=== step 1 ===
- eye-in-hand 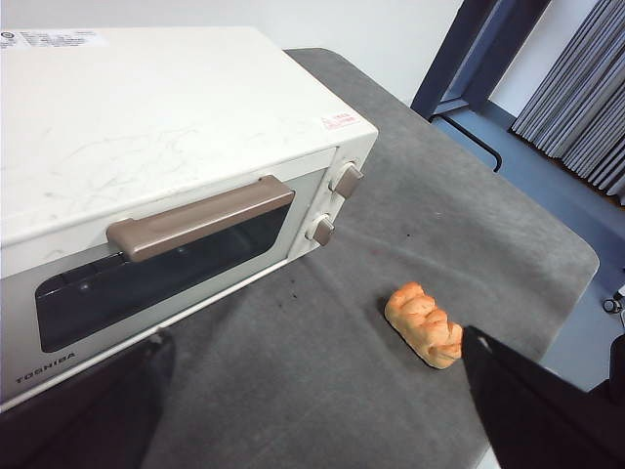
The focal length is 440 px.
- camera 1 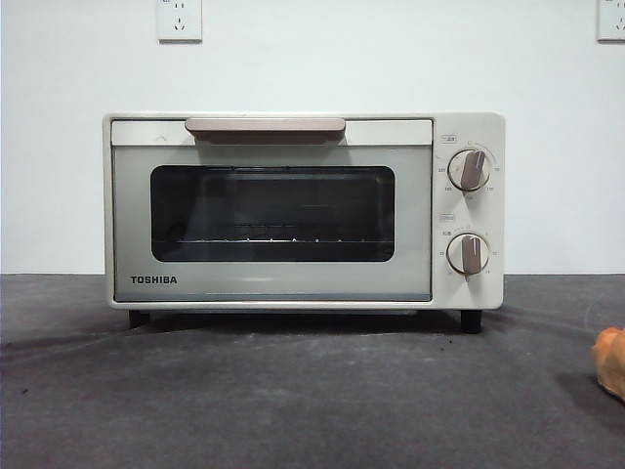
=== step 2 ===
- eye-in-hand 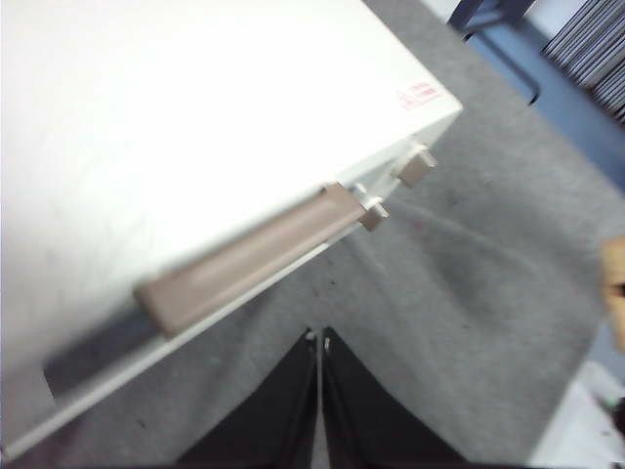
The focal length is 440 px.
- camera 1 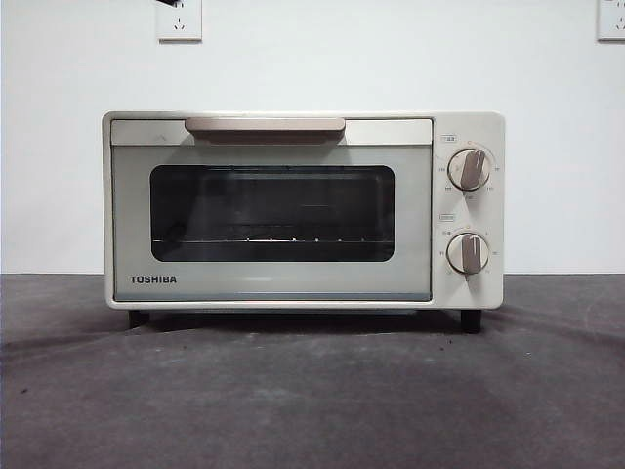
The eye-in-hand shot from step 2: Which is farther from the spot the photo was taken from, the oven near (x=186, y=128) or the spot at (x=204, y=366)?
As for the oven near (x=186, y=128) and the spot at (x=204, y=366), the farther away is the spot at (x=204, y=366).

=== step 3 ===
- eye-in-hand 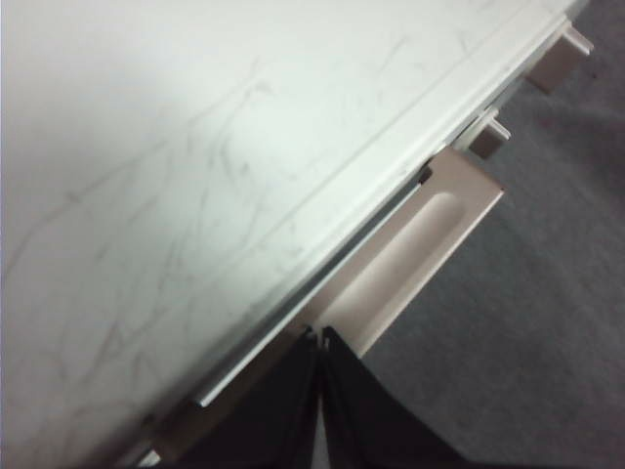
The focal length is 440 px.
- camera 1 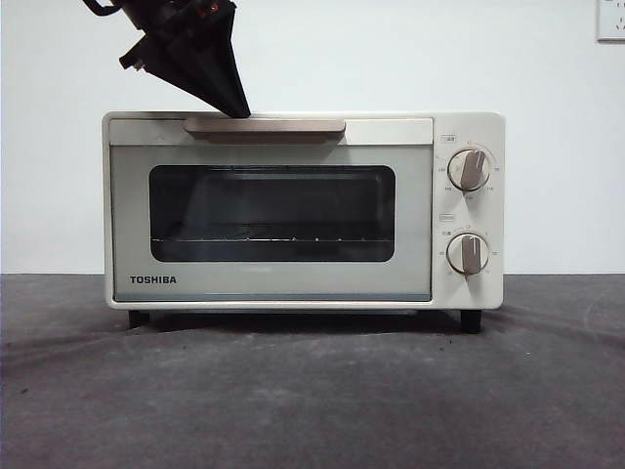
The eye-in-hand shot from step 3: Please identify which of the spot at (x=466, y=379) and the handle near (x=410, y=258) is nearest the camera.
Looking at the spot at (x=466, y=379) and the handle near (x=410, y=258), what sits nearer the lens is the handle near (x=410, y=258).

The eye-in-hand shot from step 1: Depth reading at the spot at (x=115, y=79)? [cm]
The z-distance from the camera to the spot at (x=115, y=79) is 34.7 centimeters.

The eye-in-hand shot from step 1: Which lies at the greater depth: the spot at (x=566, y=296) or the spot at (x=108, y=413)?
From the camera's viewpoint, the farther of the spot at (x=566, y=296) and the spot at (x=108, y=413) is the spot at (x=566, y=296).

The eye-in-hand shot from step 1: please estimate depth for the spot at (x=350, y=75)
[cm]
The distance between the lens and the spot at (x=350, y=75) is 106.6 centimeters.

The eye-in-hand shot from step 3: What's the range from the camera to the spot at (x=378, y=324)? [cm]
Along the camera's viewing axis, the spot at (x=378, y=324) is 13.0 centimeters out.

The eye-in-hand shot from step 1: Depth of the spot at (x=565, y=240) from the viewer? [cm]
The distance from the camera to the spot at (x=565, y=240) comes out to 87.0 centimeters.

